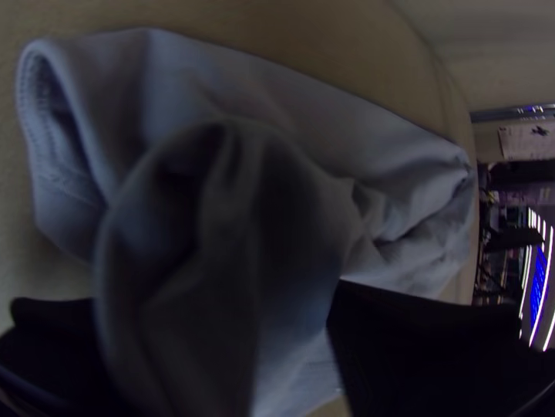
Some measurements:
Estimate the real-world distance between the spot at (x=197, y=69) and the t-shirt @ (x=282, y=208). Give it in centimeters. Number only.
6.9
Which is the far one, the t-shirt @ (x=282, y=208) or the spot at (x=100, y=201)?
t-shirt @ (x=282, y=208)
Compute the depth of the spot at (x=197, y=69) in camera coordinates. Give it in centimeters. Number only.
9.8
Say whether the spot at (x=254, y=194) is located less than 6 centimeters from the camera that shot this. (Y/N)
N
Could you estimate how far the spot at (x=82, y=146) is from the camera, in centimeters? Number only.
7.1
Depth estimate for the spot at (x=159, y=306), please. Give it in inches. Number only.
2.8
